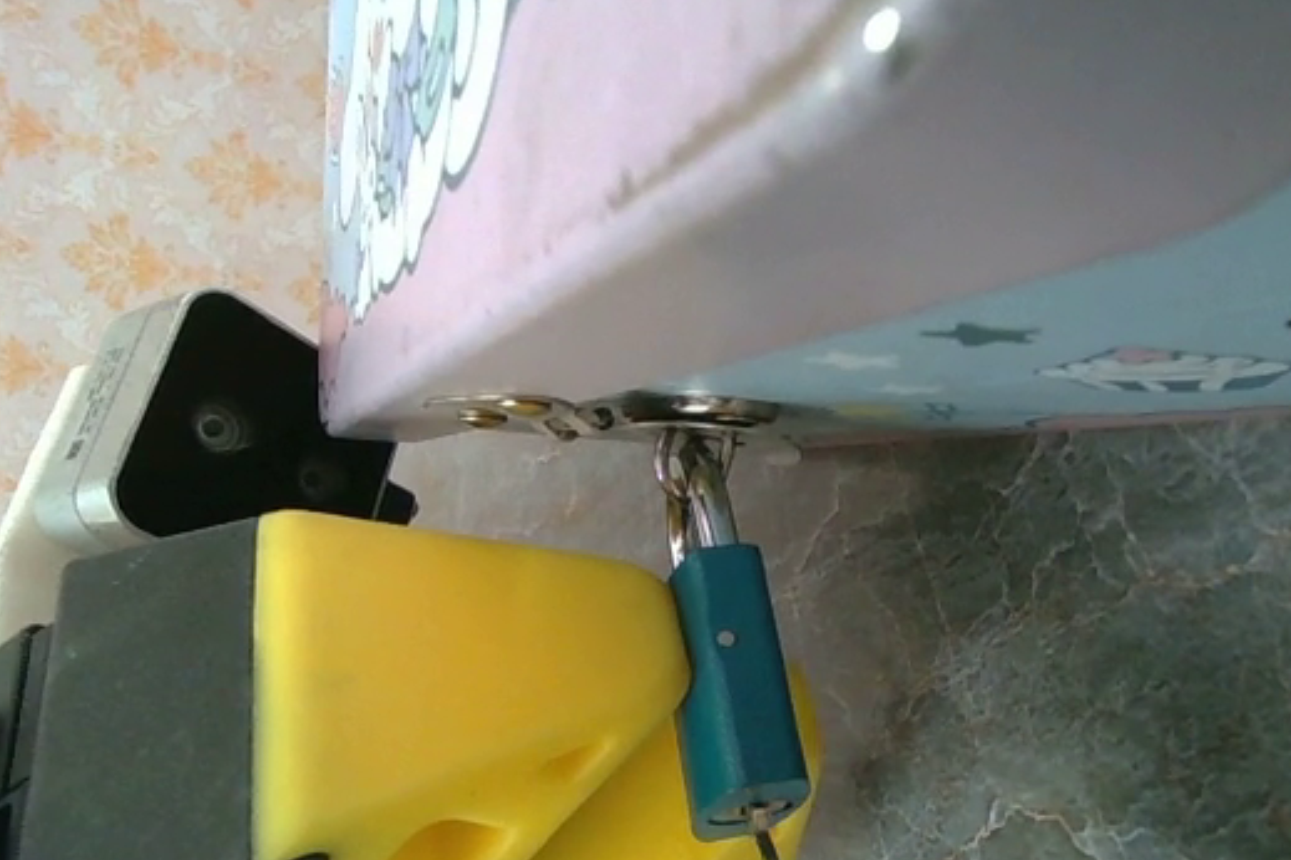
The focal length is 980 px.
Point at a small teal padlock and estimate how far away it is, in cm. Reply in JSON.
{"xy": [744, 769], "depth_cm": 9.1}
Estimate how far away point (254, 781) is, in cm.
7.7
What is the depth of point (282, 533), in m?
0.088
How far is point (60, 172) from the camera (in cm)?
58.8
